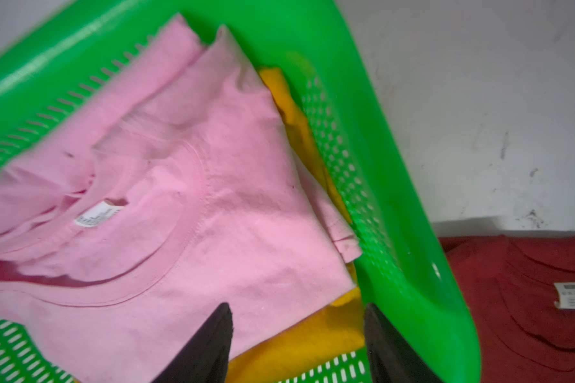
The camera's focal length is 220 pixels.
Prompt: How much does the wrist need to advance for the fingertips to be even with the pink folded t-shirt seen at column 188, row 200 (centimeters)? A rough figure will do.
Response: 7 cm or so.

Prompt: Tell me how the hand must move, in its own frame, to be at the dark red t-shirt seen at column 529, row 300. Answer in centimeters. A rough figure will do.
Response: Shift 20 cm right, 8 cm down and 7 cm forward.

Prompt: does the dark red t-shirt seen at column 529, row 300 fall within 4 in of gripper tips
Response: No

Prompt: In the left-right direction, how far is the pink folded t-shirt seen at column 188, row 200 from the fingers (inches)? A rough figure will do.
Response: About 3 in left.

